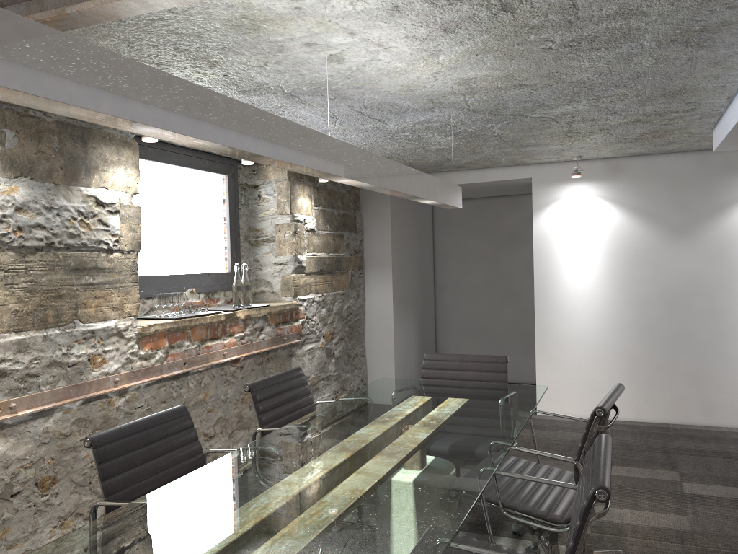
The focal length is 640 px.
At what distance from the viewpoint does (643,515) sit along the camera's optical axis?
3332 mm

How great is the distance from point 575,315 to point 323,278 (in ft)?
6.98

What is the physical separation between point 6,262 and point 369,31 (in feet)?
5.63

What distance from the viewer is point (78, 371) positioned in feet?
9.55

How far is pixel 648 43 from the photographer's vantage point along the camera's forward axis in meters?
2.39

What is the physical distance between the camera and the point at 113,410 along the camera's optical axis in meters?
3.11

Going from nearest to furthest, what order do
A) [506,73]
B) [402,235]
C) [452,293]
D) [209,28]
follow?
[209,28], [506,73], [402,235], [452,293]

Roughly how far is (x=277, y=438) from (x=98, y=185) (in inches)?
61.4

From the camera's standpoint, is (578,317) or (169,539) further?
(578,317)

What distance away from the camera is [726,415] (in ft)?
16.2

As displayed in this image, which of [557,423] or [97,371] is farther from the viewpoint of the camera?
[557,423]

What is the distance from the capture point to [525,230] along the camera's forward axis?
22.4 feet

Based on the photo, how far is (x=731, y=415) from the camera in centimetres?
493

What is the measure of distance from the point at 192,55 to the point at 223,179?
2305 millimetres

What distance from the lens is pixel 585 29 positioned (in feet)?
7.30

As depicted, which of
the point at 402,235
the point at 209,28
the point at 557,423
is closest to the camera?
the point at 209,28

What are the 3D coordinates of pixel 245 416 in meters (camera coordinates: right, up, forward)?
(-0.81, -0.91, 4.18)

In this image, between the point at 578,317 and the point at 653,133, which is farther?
the point at 578,317

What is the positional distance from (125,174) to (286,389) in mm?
1349

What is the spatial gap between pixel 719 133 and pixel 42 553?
4.02 meters

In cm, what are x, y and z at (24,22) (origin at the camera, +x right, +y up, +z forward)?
(-51, 37, 94)

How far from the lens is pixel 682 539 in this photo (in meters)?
3.04

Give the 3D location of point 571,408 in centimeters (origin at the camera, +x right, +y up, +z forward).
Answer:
(171, -111, 539)
